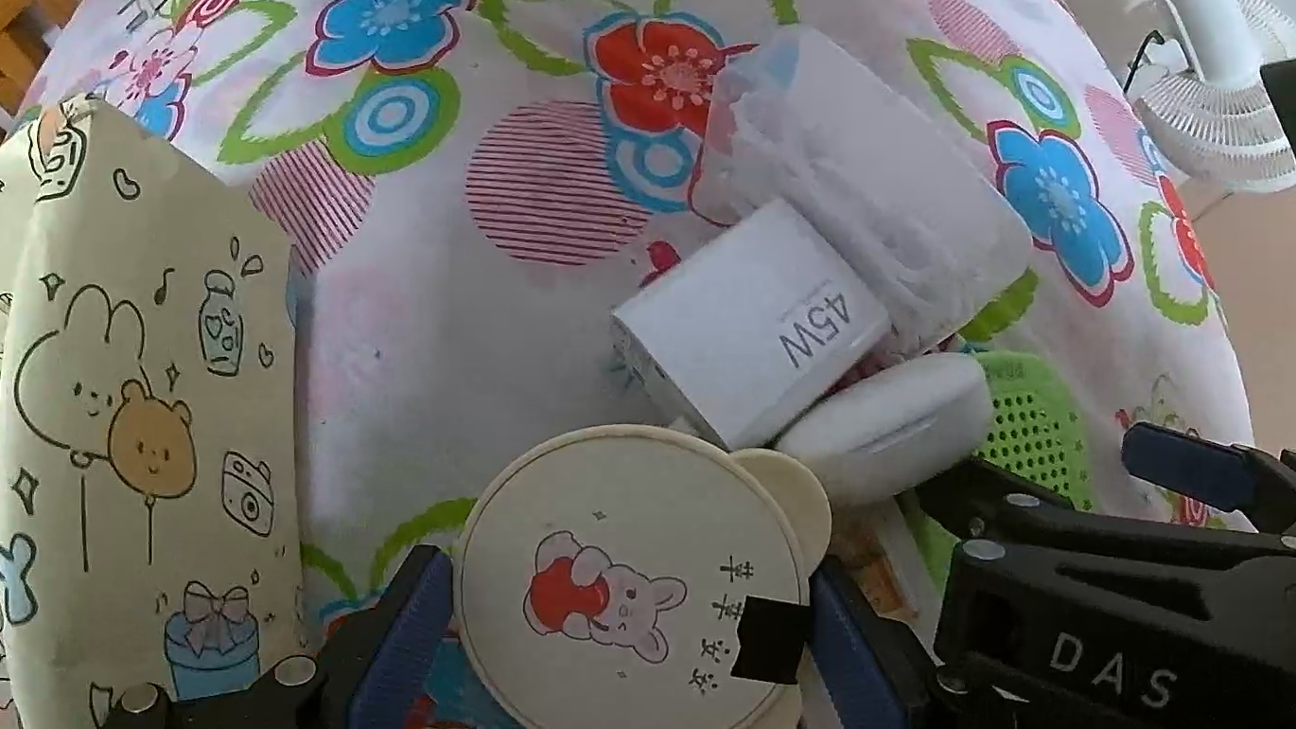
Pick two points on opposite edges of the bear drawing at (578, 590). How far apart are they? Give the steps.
Actual span: about 2.6 cm
Endpoints: (533, 576), (657, 615)
Span in the image = sqrt((657 - 533)^2 + (615 - 576)^2) = 130 px
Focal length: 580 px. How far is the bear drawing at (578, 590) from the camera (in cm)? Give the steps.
Distance from the camera = focal length * actual span / span in the image = 580 * 2.6 / 130 = 11.6 cm
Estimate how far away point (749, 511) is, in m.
0.11
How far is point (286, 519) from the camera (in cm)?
12.8
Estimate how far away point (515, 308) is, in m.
0.16
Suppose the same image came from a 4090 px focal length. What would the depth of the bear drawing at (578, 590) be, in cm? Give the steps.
Distance from the camera = focal length * actual span / span in the image = 4090 * 2.6 / 130 = 81.8 cm
